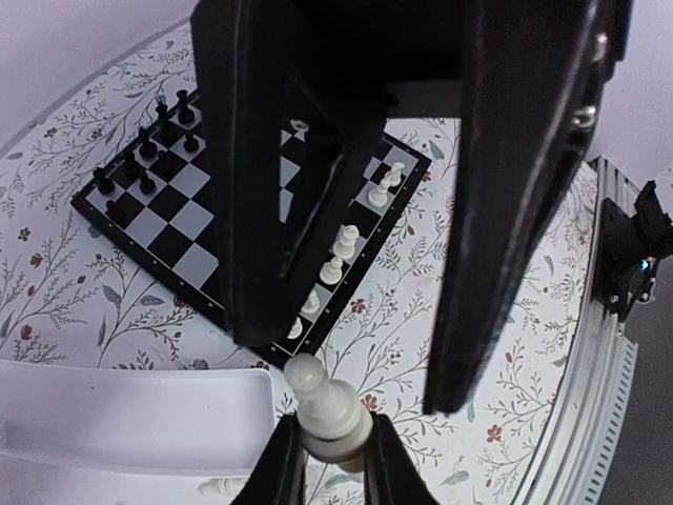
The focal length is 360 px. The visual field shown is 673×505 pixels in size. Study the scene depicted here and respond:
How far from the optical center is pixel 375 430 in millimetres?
81

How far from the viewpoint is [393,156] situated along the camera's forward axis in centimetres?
38.7

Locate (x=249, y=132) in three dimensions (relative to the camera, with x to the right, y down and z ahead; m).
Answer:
(-0.016, -0.022, 0.063)

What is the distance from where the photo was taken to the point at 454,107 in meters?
0.096

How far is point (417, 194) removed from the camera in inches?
15.37

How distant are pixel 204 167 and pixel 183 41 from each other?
0.890 feet

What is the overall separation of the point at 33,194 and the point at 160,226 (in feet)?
0.608

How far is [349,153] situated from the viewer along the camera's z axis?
3.93 inches

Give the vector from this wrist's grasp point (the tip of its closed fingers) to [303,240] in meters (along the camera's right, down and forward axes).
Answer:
(-0.008, -0.054, -0.007)

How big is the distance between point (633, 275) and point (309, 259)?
0.539 meters

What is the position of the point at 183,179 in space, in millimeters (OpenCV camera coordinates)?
(-146, -66, 326)

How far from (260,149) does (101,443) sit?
11.76 inches

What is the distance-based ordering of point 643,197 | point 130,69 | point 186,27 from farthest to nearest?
point 186,27 → point 130,69 → point 643,197

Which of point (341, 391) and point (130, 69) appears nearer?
point (341, 391)

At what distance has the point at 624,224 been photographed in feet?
1.285

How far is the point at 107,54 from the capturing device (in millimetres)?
413

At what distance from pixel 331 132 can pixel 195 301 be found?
228 millimetres

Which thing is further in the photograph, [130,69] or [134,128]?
[130,69]

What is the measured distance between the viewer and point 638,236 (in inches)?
14.06

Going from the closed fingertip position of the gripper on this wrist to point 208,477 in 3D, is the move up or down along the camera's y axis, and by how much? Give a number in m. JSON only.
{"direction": "down", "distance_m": 0.128}

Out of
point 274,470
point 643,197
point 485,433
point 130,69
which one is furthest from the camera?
point 130,69

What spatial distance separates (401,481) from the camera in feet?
0.200

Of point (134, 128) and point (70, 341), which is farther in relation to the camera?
point (134, 128)

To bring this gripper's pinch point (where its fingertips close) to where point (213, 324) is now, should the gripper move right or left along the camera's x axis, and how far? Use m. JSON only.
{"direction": "left", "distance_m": 0.100}

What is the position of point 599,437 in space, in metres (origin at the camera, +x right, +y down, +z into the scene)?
(0.310, 0.220, 0.297)

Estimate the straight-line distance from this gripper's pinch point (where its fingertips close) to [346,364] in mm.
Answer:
209

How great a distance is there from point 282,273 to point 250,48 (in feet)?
0.159
